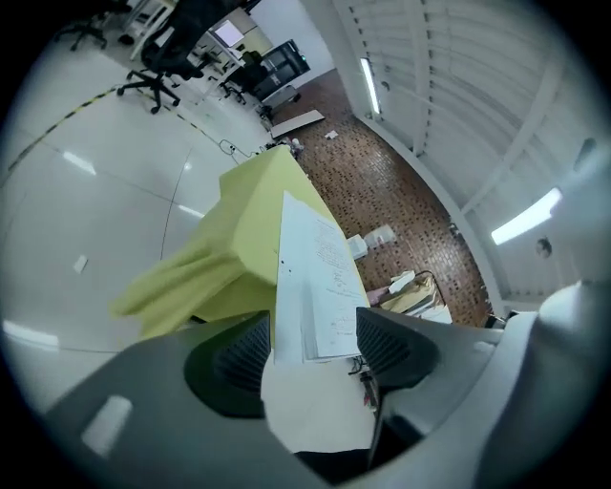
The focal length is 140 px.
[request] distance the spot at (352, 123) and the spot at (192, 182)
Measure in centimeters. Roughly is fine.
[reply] 429
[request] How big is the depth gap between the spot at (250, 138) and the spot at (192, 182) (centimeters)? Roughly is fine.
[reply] 140
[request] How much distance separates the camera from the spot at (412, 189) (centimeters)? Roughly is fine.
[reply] 230
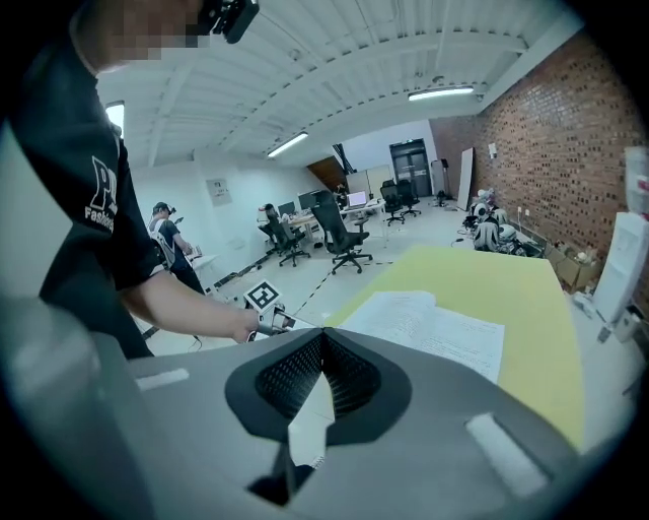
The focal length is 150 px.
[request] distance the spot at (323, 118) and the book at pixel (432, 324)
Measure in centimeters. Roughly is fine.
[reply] 425
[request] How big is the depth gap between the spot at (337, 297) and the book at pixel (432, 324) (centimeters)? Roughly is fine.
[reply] 145
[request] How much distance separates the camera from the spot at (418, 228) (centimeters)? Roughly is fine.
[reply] 302
